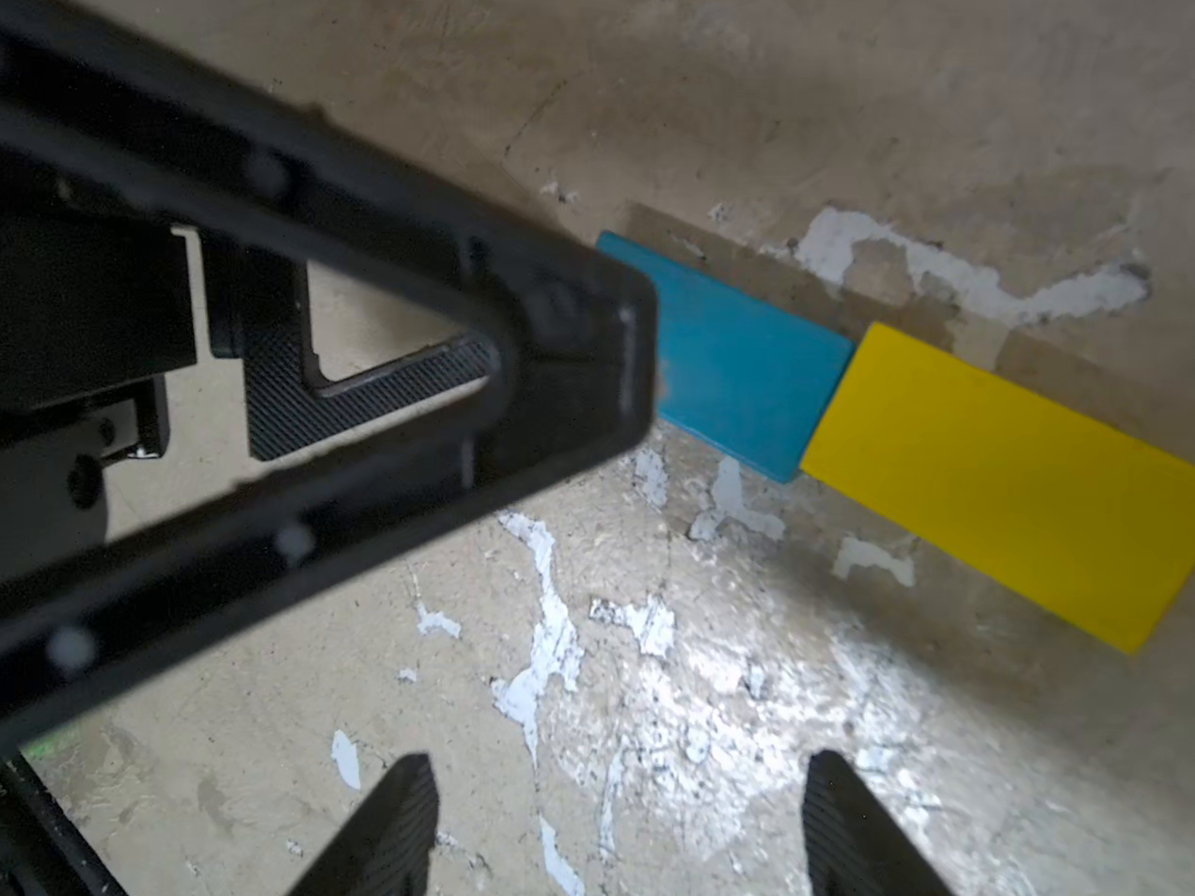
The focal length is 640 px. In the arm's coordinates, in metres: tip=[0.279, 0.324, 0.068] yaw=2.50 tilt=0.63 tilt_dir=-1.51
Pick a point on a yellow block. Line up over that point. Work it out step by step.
Yellow block: pixel (1040, 495)
Where the gripper would land: (722, 661)
Gap right in the picture ~ 0.059 m
Gap up in the picture ~ 0.041 m
Picture right, in the arm's axes = (cos(yaw), sin(yaw)) = (cos(2.50), sin(2.50)) = (-0.801, 0.598)
Picture up, in the arm's axes = (-sin(yaw), cos(yaw)) = (-0.598, -0.801)
Move = gap right * picture right + gap up * picture up = 0.059 * (-0.801, 0.598) + 0.041 * (-0.598, -0.801) = (-0.072, 0.002) m
Goal = tip + move = (0.279, 0.324) + (-0.072, 0.002) = (0.207, 0.326) m
Distance to move = sqrt((-0.072)**2 + 0.002**2) = 0.072 m
Lined up already (within 0.02 m)? 0.072 >= 0.02, so no
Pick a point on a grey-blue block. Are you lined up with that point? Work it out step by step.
Grey-blue block: pixel (751, 366)
Where the gripper would land: (722, 661)
Gap right in the picture ~ 0.011 m
Gap up in the picture ~ 0.063 m
Picture right, in the arm's axes = (cos(yaw), sin(yaw)) = (cos(2.50), sin(2.50)) = (-0.801, 0.598)
Picture up, in the arm's axes = (-sin(yaw), cos(yaw)) = (-0.598, -0.801)
Move = gap right * picture right + gap up * picture up = 0.011 * (-0.801, 0.598) + 0.063 * (-0.598, -0.801) = (-0.046, -0.044) m
Goal = tip + move = (0.279, 0.324) + (-0.046, -0.044) = (0.233, 0.280) m
Distance to move = sqrt((-0.046)**2 + (-0.044)**2) = 0.064 m
Lined up (within 0.02 m)? 0.064 >= 0.02, so no
